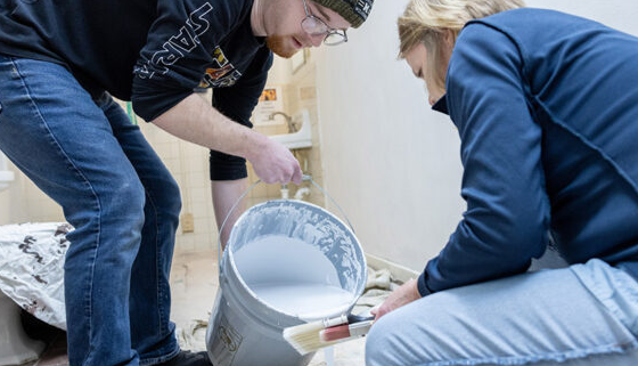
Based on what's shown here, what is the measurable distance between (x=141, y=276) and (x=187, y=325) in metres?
0.69

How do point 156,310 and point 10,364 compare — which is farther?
point 10,364

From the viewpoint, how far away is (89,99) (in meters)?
1.26

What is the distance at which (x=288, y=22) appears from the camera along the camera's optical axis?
129 cm

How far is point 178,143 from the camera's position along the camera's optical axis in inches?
191

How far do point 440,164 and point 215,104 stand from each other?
2.99 feet

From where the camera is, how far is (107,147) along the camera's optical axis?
121 centimetres

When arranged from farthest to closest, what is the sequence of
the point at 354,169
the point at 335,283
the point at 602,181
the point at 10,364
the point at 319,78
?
the point at 319,78, the point at 354,169, the point at 10,364, the point at 335,283, the point at 602,181

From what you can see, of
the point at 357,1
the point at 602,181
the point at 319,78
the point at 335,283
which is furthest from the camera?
the point at 319,78

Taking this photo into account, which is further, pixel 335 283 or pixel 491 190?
pixel 335 283

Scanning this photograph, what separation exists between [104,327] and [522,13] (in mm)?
901

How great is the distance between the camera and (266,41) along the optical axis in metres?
1.40

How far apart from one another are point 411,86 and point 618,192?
1.76 meters

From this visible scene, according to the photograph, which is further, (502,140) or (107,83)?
(107,83)

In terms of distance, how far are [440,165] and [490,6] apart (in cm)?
125

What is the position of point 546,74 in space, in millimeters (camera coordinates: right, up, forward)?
(291, 139, 776)

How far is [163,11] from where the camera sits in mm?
1149

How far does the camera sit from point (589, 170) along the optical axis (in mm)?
738

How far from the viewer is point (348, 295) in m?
1.37

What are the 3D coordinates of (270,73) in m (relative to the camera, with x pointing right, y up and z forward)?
(-0.38, 0.87, 4.95)

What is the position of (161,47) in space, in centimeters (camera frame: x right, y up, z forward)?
(-29, 25, 114)

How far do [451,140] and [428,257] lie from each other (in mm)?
517

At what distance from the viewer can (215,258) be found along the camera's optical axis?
13.9 feet
